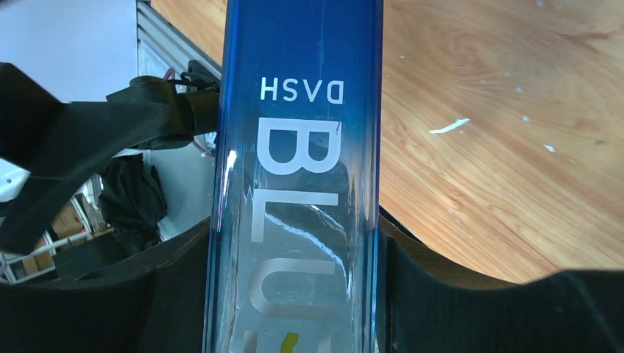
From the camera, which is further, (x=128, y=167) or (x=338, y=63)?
(x=128, y=167)

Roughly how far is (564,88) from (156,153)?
0.75 m

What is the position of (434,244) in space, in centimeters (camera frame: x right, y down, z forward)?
(12.2, 6.8, 30.6)

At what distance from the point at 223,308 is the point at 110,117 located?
0.527 ft

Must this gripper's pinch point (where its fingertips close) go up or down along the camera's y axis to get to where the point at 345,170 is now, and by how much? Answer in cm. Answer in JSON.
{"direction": "up", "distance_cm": 2.1}

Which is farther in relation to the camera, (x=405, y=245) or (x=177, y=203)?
(x=177, y=203)

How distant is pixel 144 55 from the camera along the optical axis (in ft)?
2.08

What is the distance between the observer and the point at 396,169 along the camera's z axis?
1.027 feet

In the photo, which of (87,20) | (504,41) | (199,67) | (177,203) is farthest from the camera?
(177,203)

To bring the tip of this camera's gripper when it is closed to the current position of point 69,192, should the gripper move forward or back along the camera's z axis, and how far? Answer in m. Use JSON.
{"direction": "forward", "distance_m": 0.042}

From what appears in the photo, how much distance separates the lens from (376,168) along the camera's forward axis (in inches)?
4.28

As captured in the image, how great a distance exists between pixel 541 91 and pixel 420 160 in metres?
0.10

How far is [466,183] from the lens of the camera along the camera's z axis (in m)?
0.27

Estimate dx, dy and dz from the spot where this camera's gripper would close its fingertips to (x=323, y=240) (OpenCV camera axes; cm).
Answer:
(1.1, 0.2, -4.6)

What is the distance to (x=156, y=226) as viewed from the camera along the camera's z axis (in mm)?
863

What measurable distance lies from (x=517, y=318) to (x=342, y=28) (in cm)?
10.1

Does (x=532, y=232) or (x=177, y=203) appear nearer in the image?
(x=532, y=232)

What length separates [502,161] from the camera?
0.805 feet

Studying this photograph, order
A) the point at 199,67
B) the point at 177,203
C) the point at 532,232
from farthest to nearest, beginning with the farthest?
1. the point at 177,203
2. the point at 199,67
3. the point at 532,232

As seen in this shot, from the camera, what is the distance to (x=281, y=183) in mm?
108

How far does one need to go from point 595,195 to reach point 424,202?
0.12 metres

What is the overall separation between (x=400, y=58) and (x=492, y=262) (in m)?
0.20

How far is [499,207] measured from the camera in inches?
10.07

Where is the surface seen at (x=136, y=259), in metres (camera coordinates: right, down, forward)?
(-0.048, 0.023, 0.087)

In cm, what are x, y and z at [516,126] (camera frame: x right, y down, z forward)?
(15.3, -3.6, 23.2)

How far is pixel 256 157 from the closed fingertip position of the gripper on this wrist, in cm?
4.9

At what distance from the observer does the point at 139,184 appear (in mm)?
764
